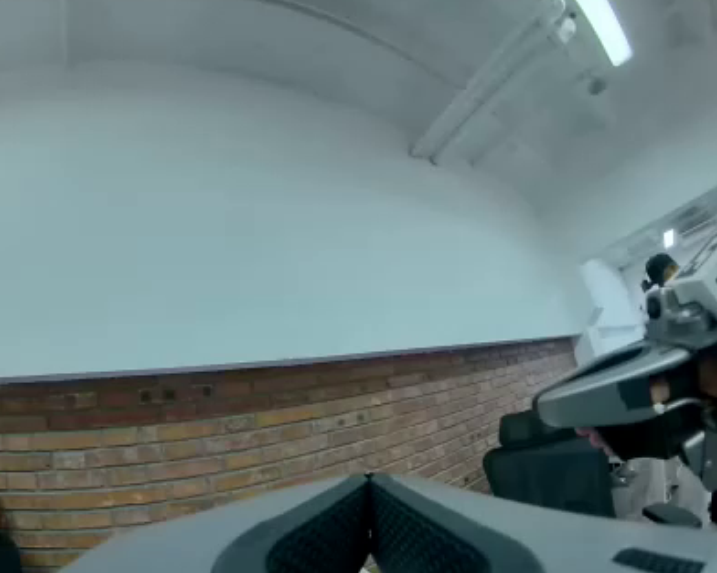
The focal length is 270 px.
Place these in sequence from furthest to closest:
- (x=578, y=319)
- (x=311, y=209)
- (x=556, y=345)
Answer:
1. (x=578, y=319)
2. (x=556, y=345)
3. (x=311, y=209)

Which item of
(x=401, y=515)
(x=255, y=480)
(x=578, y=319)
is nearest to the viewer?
(x=401, y=515)

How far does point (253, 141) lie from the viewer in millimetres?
1192

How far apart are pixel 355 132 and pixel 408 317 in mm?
1195

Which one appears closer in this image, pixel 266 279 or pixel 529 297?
pixel 266 279

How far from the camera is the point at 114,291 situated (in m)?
0.659

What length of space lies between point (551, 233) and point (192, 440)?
11.344 feet

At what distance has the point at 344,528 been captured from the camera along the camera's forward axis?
7.3 centimetres

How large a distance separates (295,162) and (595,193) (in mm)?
2926

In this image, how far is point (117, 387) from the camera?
2.149 feet

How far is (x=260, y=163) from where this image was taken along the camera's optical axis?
3.770ft

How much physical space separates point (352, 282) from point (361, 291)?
5.0 cm

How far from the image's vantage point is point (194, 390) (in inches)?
30.02

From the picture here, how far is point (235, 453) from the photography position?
724 millimetres

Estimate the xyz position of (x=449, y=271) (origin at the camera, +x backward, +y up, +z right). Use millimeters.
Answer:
(-1445, 87, 478)

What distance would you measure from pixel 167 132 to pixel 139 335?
87.3 centimetres

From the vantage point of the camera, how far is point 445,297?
133.2 cm

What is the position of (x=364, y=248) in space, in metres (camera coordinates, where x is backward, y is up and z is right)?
(-1.207, 0.166, 0.027)

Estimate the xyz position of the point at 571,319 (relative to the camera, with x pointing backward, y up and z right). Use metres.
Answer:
(-2.211, -0.227, 2.007)

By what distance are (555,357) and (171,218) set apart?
2707 mm

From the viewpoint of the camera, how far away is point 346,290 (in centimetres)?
105.3

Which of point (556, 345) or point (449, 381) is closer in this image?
point (449, 381)

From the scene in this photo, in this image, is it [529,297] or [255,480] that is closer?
[255,480]
